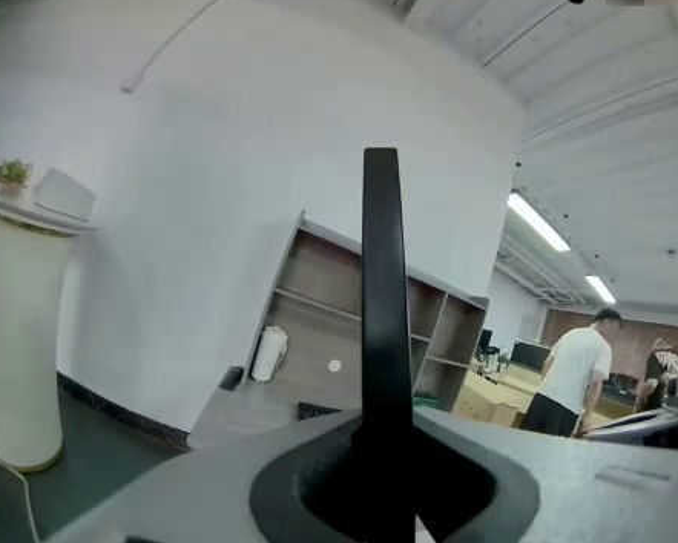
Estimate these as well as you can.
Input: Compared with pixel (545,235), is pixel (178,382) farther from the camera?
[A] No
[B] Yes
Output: A
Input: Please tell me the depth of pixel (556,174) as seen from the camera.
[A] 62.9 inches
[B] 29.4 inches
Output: A
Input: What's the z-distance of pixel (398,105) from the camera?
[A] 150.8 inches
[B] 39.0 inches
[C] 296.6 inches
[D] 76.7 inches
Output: B
